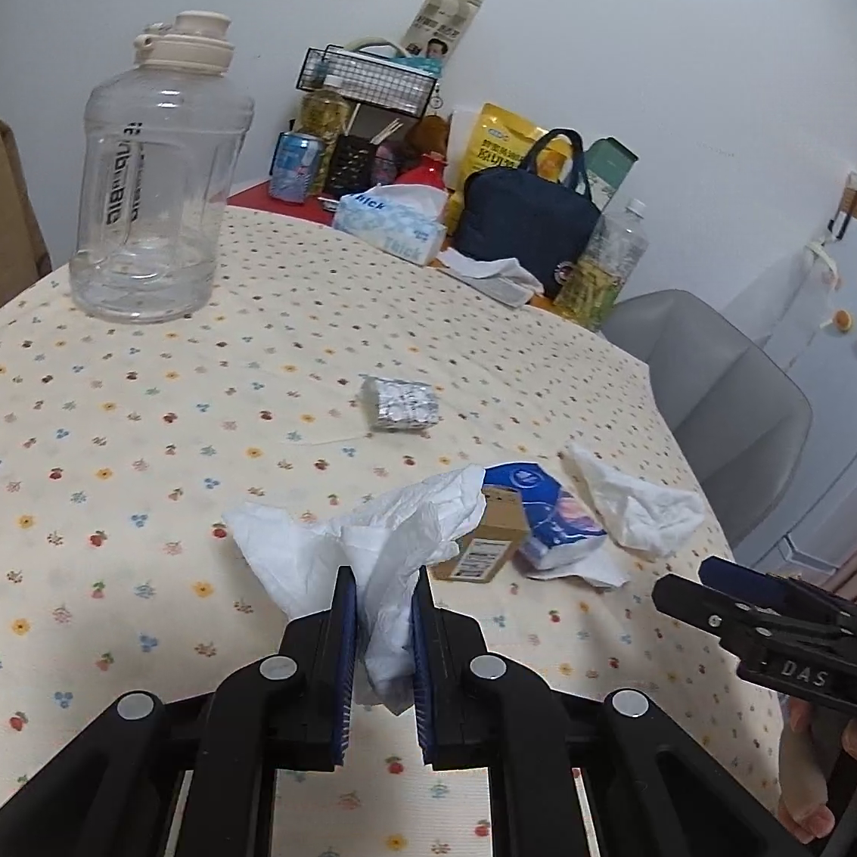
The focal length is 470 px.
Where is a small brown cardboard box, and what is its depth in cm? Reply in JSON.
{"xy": [489, 546], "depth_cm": 20.7}
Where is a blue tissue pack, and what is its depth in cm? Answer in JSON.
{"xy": [565, 532], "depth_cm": 23.7}
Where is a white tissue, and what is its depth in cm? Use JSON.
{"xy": [653, 519], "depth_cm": 28.2}
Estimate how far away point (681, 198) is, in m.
0.821
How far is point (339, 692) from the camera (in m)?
0.073
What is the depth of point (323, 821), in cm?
12.6
